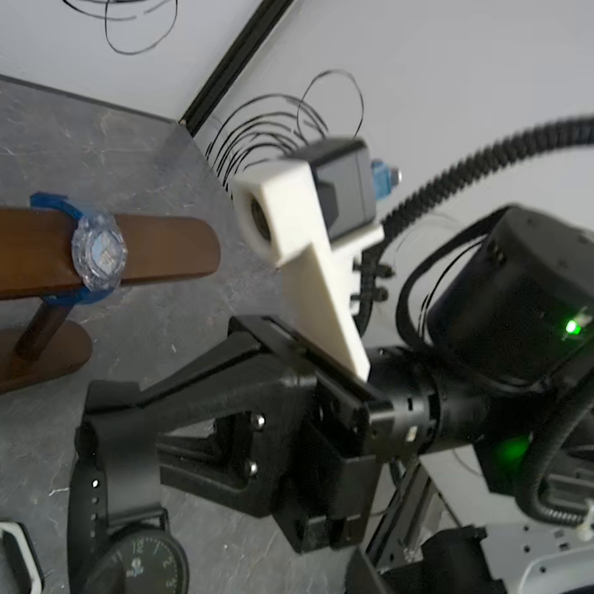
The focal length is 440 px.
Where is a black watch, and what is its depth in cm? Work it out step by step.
Position in the image: (117, 516)
Edge pixels: (68, 534), (166, 510)
Apparent size = √((166 − 68)² + (534 − 510)²) = 101 px
Real size ≈ 3.3 cm
Distance from the camera = focal length × real size ÷ apparent size = 440 × 3.3 ÷ 101 = 14.4 cm
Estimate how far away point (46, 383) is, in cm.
38.4
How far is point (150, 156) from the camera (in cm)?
69.7
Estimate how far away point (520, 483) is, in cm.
21.6
